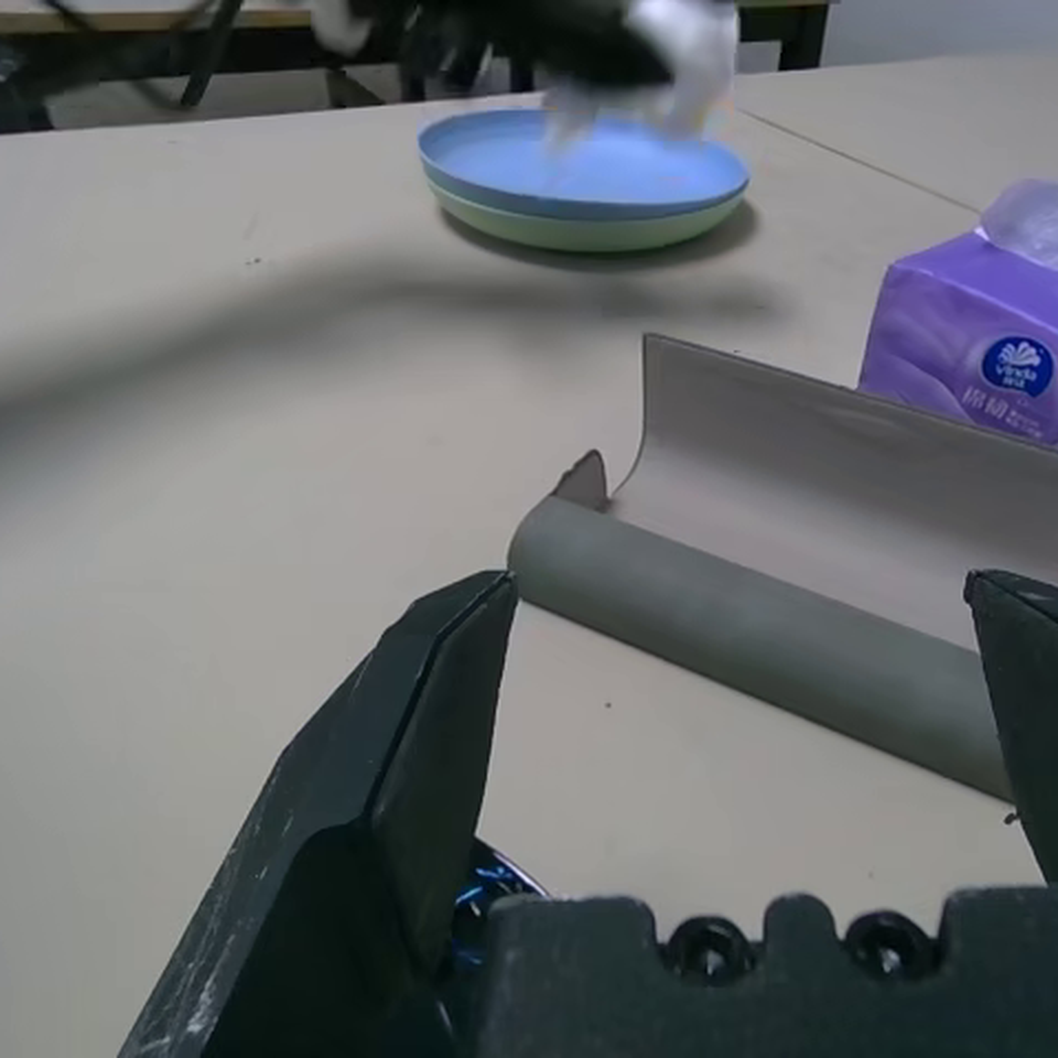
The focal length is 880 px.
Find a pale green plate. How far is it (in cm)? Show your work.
Position in the image: (547, 232)
Edges: (451, 214), (715, 226)
Size in the image = √((715 - 451)² + (226 - 214)²) = 264 px
True size ≈ 14.4 cm
Distance = focal length · true size / size in the image = 880 · 14.4 / 264 = 48.0 cm
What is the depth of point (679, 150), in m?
0.56
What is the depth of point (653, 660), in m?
0.24
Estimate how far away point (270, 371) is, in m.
0.35
